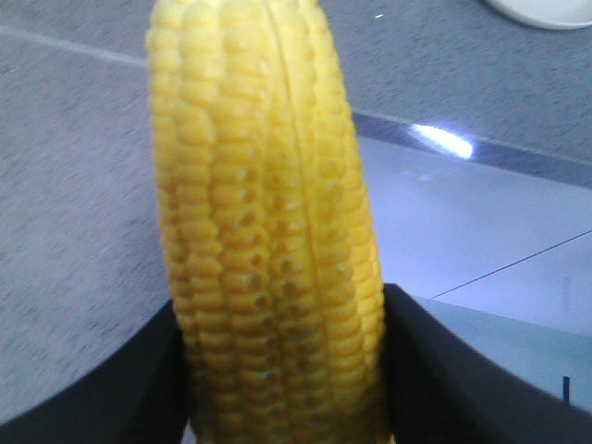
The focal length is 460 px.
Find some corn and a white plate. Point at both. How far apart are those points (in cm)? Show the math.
Corn: at (270, 245), depth ≈ 9.0 cm
White plate: at (551, 14), depth ≈ 46.6 cm
Offset across the image ≈ 33.9 cm
Depth offset = 46.6 - 9.0 = 37.6 cm
Straight-line distance = sqrt(offset across the image^2 + depth offset^2) = sqrt(33.9^2 + 37.6^2) = 50.6 cm
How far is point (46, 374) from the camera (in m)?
0.344
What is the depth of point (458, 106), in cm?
43.3
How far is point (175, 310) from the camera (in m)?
0.098
